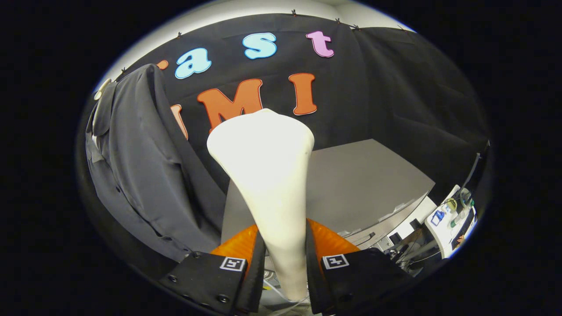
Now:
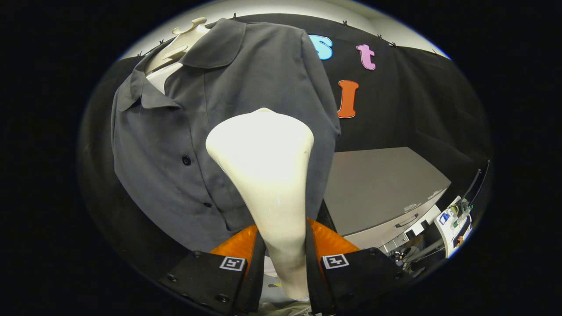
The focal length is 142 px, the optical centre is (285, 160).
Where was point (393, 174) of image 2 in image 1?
[329, 182]
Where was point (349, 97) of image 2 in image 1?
[304, 91]
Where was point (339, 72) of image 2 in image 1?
[287, 66]
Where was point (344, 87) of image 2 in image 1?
[296, 81]
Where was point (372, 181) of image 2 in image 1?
hidden
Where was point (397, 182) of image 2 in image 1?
[330, 196]
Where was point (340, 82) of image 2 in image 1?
[290, 77]
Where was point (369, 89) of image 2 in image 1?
[329, 78]
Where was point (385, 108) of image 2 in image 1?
[353, 97]
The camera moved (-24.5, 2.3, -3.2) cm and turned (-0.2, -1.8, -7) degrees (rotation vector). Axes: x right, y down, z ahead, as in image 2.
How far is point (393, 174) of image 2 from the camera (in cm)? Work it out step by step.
In image 1: (329, 182)
Lens distortion: too large to triangulate
Depth by eye ~ 35.9 cm
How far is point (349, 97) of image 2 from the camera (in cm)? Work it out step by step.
In image 1: (304, 91)
Lens distortion: too large to triangulate
Depth by eye ~ 83.6 cm
